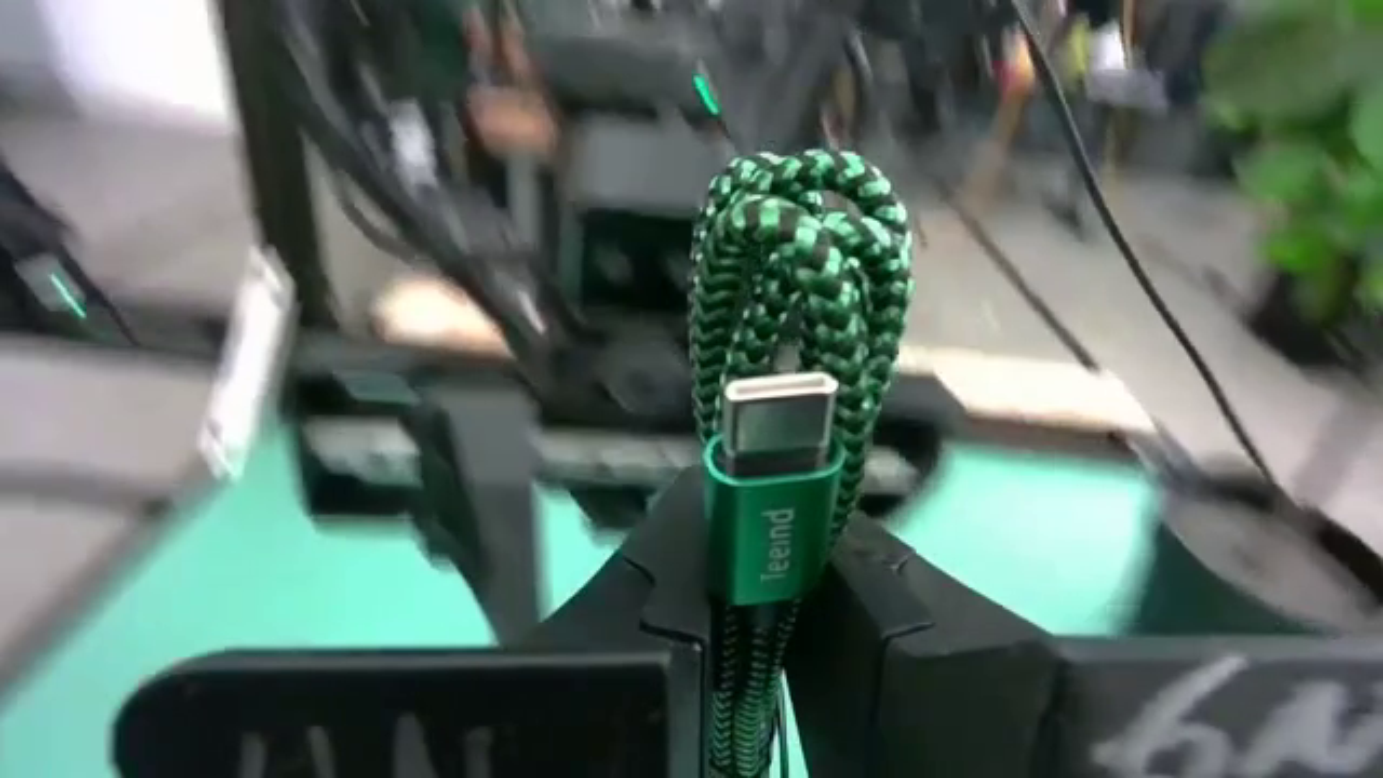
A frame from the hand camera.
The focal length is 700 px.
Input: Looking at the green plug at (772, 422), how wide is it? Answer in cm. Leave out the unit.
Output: 1.3
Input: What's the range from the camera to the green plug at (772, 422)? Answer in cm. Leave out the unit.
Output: 6.7
